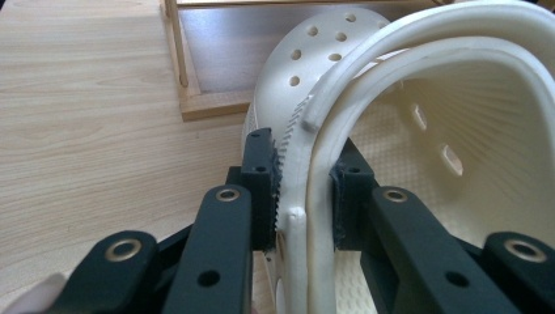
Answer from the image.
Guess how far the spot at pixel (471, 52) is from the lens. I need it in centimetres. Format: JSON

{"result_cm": 8.3}

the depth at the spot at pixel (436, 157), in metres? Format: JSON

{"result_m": 0.168}

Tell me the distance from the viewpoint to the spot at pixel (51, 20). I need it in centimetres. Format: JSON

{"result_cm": 31.5}

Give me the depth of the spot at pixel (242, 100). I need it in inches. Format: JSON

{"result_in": 10.1}

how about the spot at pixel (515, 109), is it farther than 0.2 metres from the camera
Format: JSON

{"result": false}

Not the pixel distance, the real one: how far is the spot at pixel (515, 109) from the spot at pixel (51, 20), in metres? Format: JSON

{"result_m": 0.421}

